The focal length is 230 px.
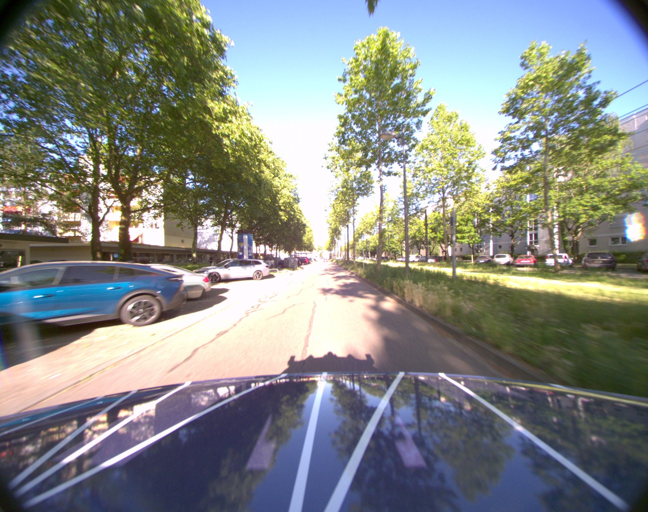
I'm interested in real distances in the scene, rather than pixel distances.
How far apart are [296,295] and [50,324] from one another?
278 inches

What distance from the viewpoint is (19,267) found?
69.4 feet

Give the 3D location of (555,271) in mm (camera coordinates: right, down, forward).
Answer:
(14671, 850, 14486)

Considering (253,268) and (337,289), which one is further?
(253,268)

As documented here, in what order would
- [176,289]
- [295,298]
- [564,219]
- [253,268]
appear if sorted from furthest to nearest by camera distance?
[564,219]
[253,268]
[295,298]
[176,289]

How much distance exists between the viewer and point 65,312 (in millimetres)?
4378

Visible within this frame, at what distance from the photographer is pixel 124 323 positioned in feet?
16.3

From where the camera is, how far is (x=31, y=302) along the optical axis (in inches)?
162

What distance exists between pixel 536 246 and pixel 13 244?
239 feet

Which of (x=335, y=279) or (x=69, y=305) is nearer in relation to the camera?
(x=69, y=305)

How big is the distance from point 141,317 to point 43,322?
4.66 feet

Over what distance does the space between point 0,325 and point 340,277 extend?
15.3 m

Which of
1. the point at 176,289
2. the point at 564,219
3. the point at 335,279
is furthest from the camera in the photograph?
the point at 564,219

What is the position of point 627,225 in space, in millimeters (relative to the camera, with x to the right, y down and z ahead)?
(43086, -4698, 32415)

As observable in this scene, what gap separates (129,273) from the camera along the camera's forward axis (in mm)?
5214

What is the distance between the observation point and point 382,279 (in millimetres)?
11184

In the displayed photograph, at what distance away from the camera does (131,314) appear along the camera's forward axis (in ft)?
16.6

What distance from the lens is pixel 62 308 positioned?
4346mm

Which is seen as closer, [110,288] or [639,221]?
[110,288]

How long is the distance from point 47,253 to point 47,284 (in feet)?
119

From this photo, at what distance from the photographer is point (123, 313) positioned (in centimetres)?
494

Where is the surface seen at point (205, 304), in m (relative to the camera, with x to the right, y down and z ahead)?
(-4.37, 1.68, 8.31)

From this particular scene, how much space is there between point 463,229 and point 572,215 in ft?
40.6
